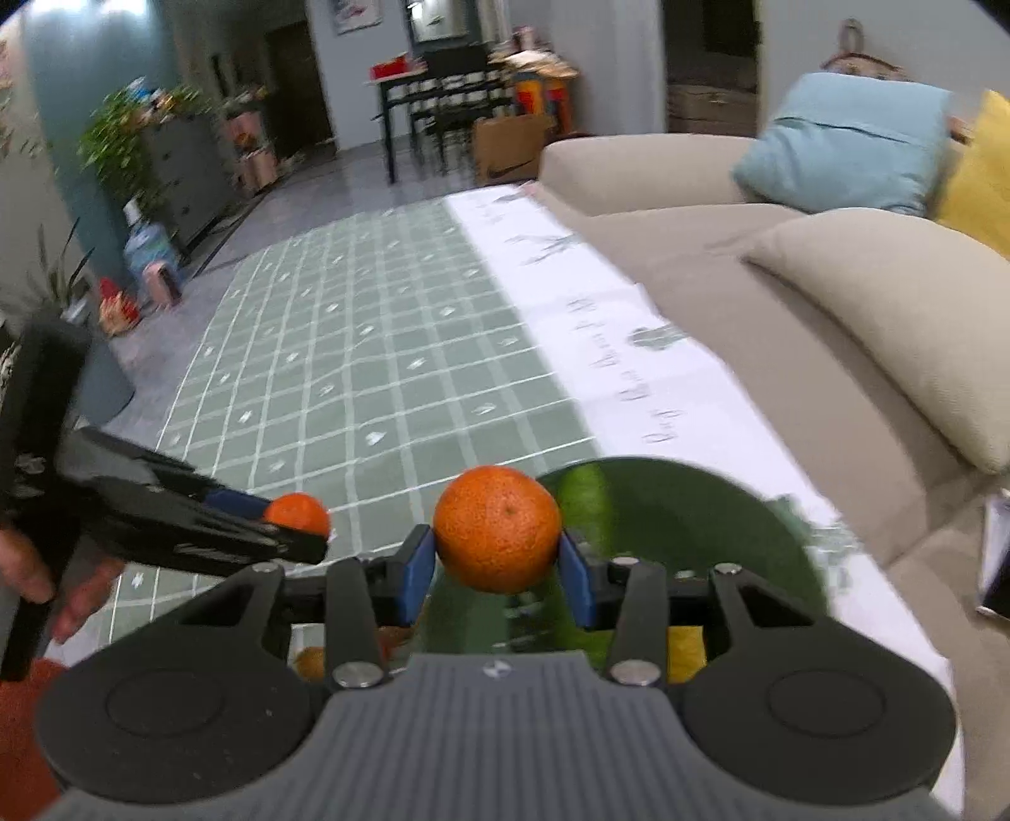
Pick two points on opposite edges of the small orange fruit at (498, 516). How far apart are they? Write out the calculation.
True span ≈ 4.0 cm
Edge pixels: (483, 591), (508, 467)
Span in pixels = √((508 − 483)² + (591 − 467)²) = 126 px
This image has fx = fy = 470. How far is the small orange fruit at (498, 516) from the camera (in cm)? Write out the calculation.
Distance from the camera = focal length × true span ÷ span in pixels = 470 × 4.0 ÷ 126 = 14.9 cm
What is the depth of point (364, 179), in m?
3.075
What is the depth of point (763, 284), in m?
0.519
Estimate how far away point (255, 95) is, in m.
3.704
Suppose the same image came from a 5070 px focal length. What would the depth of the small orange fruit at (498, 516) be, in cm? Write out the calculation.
Distance from the camera = focal length × true span ÷ span in pixels = 5070 × 4.0 ÷ 126 = 161.0 cm
